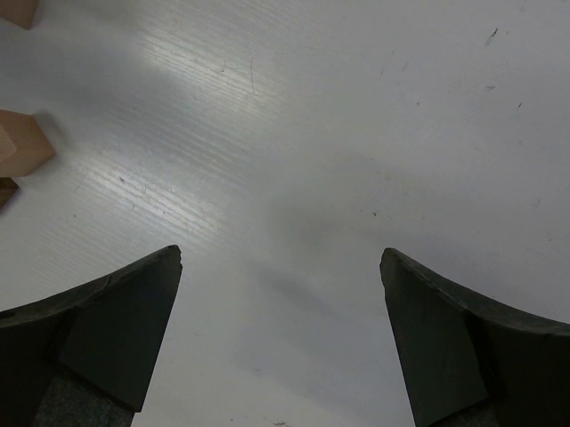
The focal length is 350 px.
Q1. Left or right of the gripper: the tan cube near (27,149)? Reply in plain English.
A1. Looks like left.

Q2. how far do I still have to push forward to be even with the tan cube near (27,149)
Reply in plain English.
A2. Estimated 7.8 cm.

